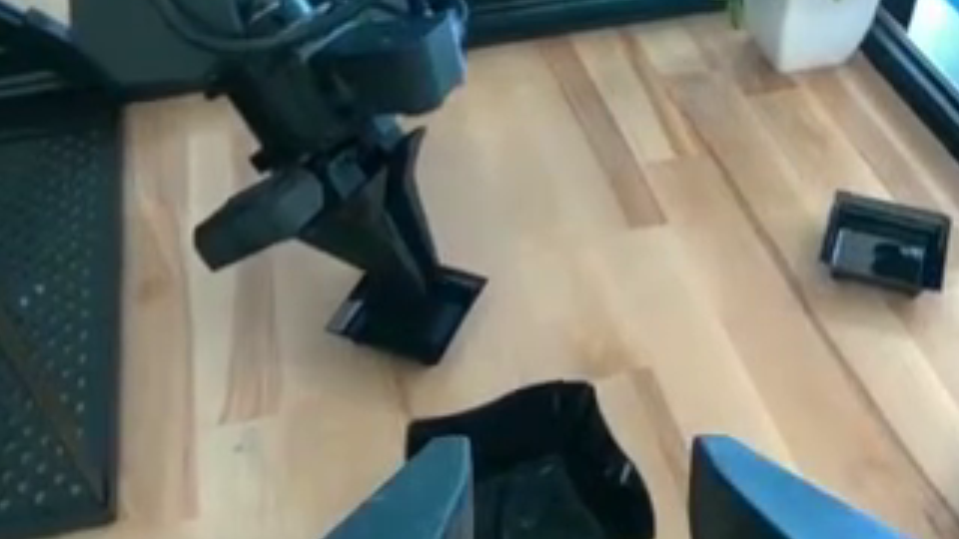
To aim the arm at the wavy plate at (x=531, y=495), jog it 0.00 m to the left and 0.17 m down.
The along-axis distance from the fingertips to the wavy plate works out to 0.28 m.
